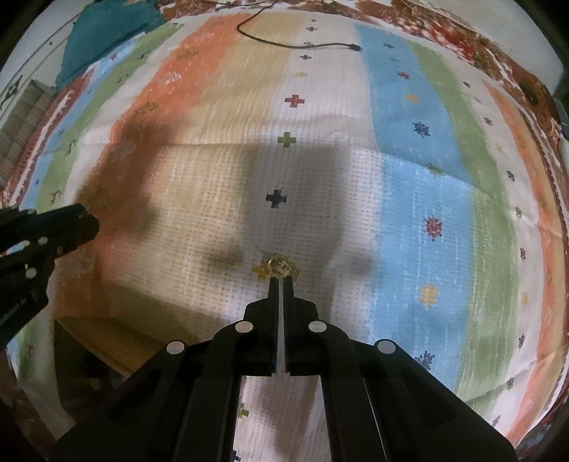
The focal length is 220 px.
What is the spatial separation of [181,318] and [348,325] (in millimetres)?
125

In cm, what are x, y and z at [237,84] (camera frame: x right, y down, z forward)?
(-5.5, -17.6, 21.1)

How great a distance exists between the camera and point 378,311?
0.14 m

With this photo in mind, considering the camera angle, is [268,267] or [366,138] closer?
[268,267]

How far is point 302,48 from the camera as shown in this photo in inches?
9.20

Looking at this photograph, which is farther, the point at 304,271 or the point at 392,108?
the point at 392,108

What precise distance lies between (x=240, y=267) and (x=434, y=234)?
0.17 m

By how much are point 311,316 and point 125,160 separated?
240 millimetres

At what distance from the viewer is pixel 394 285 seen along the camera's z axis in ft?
0.49

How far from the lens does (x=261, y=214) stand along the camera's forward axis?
6.60 inches

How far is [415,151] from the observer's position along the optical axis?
178 mm

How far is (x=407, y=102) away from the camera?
0.20 m

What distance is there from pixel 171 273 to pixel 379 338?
0.17 m

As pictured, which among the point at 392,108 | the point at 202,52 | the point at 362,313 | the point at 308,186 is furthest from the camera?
the point at 202,52

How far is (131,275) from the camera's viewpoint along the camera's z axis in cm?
15.3

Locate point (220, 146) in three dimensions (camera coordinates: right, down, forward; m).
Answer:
(-0.058, -0.079, 0.185)

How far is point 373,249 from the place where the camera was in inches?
6.12

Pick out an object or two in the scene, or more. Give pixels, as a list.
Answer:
- box [107, 331]
